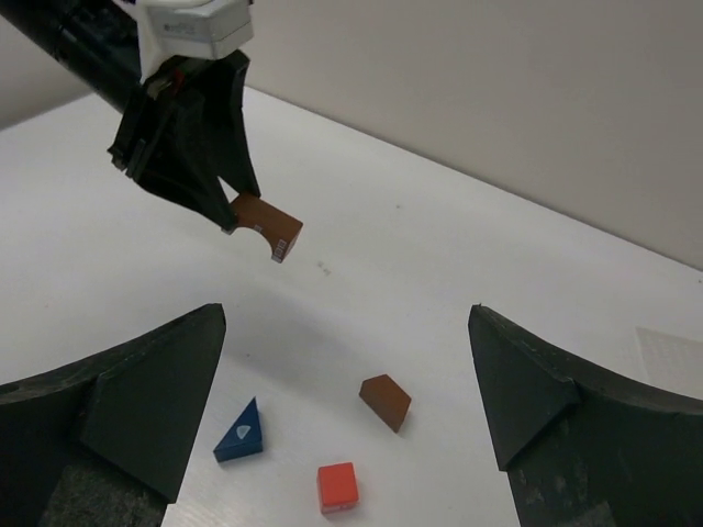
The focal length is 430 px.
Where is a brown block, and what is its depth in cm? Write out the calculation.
Position in the image: (381, 394)
Edges: (367, 379), (404, 417)
Apparent span = √((404 − 367)² + (417 − 379)²) = 53 px
Real span ≈ 4.8 cm
Depth = focal length × real span ÷ apparent span = 430 × 4.8 ÷ 53 = 38.9 cm
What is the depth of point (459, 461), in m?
0.398
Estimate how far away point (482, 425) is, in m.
0.425
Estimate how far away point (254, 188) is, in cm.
36.0
